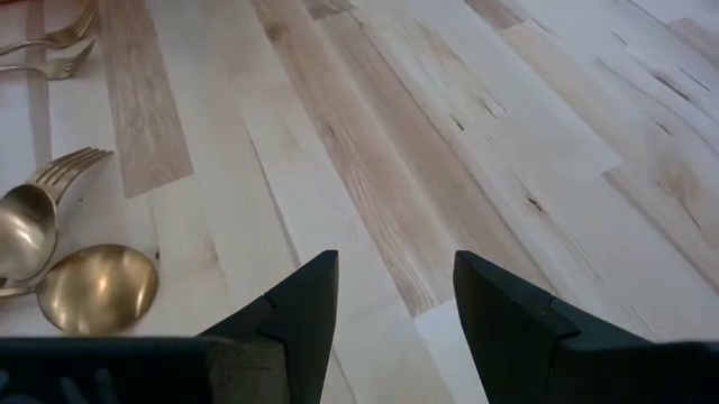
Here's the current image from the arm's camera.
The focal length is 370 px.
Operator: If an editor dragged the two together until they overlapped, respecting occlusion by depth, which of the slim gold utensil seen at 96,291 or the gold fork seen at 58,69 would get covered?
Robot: the gold fork
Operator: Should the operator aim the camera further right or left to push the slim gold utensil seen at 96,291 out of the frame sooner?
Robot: right
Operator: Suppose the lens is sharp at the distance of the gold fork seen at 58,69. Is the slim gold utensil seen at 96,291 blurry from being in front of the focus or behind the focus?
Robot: in front of the focus
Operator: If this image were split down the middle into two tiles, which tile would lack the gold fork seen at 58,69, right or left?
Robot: right
